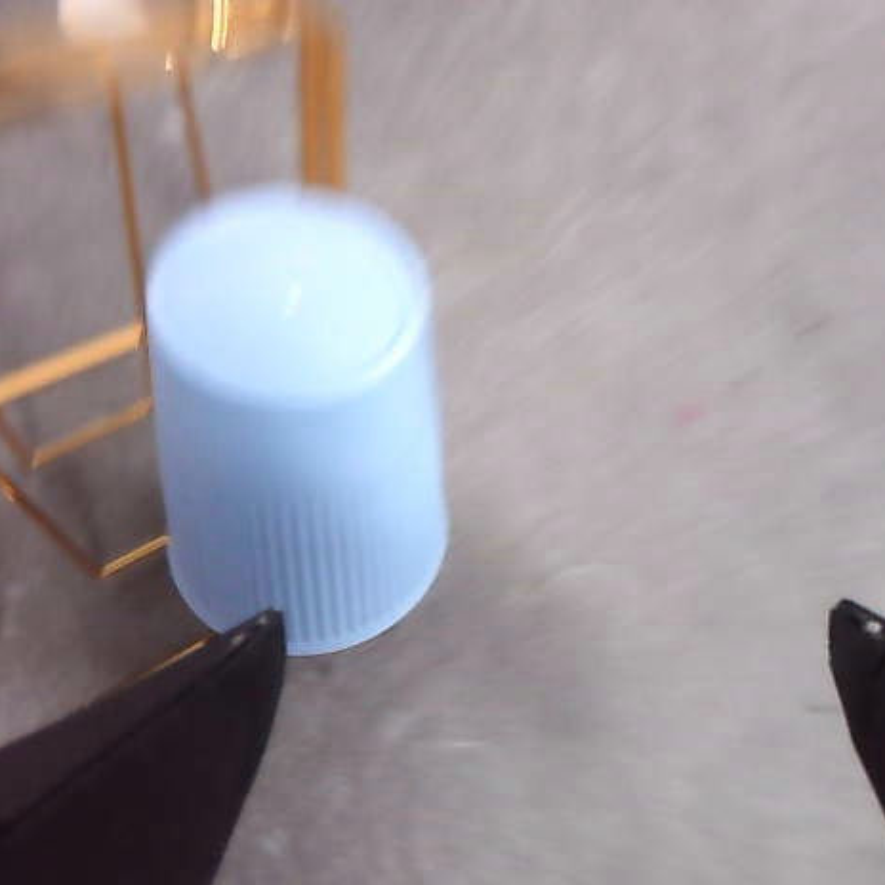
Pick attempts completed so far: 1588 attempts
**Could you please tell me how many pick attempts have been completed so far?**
1588 attempts

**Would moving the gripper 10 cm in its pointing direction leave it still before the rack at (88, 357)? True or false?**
true

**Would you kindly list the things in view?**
In view are a light blue upside-down cup, a gold-coloured wire rack, a grey surface and two dark gripper fingers.

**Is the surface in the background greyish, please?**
Yes, the background surface is greyish.

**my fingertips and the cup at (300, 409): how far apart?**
7.7 cm

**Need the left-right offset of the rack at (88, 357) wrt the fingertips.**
18.0 cm left

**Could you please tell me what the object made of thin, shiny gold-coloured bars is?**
It looks like a gold-coloured wire rack or stand.

